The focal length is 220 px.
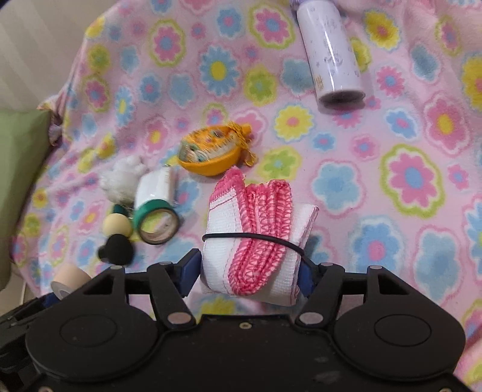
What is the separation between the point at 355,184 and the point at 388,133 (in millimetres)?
82

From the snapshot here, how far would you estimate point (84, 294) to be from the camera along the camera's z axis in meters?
0.06

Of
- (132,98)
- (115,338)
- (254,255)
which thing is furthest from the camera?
(132,98)

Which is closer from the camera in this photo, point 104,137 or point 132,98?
point 132,98

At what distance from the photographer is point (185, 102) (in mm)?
329

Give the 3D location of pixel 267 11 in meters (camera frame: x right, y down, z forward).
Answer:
(0.029, -0.267, 0.237)

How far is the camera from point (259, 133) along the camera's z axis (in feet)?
0.94

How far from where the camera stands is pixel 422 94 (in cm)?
18.6

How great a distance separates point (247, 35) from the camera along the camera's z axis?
25.5cm

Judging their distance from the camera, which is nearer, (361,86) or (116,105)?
(361,86)

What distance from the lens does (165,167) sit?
0.916ft

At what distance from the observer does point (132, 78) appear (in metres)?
0.31

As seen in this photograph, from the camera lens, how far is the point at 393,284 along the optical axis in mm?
72

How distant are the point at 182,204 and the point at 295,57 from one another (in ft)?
0.81

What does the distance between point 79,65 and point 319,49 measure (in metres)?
0.41

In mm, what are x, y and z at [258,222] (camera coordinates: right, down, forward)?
(6, 12, 123)

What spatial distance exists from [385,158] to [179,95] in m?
0.30

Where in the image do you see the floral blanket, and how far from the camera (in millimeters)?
(391, 181), 178 millimeters
